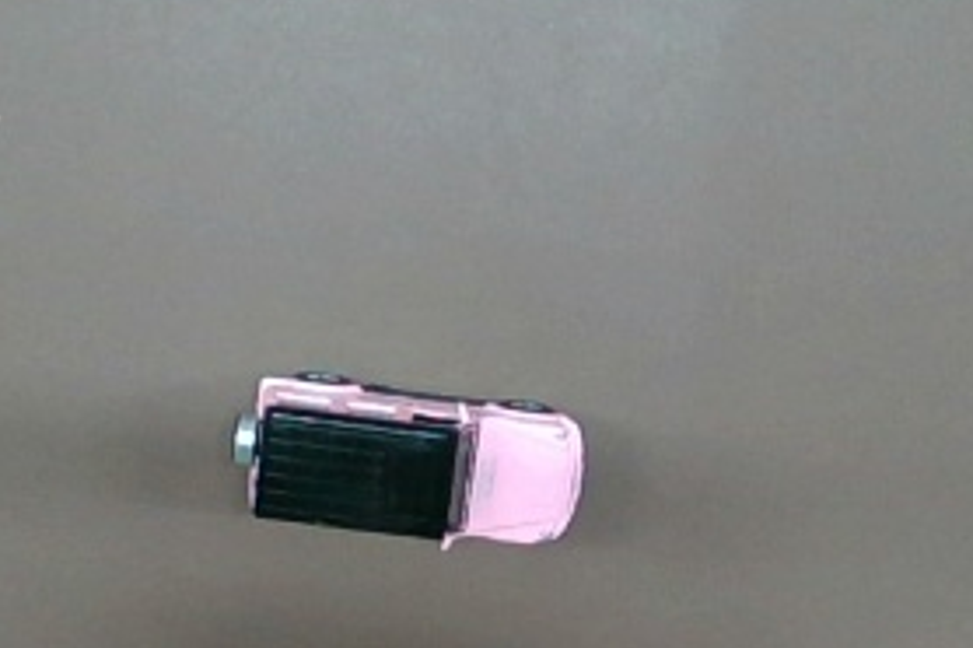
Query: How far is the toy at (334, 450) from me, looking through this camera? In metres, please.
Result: 0.48
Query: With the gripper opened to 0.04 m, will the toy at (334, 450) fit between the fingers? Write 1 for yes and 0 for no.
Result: 0
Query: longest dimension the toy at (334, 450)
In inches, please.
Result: 5
